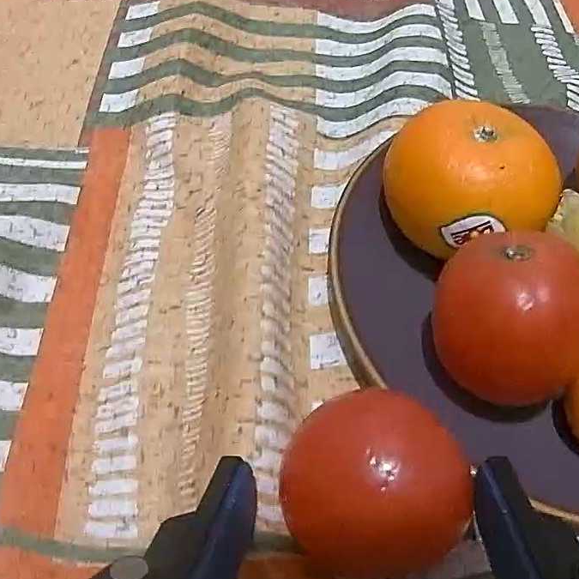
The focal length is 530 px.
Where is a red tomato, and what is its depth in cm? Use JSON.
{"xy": [376, 482], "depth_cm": 10.7}
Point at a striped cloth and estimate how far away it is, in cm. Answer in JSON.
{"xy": [24, 298], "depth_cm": 17.2}
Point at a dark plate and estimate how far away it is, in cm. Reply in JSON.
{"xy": [384, 332], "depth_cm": 15.9}
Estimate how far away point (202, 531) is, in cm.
9.0
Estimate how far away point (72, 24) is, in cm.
22.9
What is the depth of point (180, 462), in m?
0.147
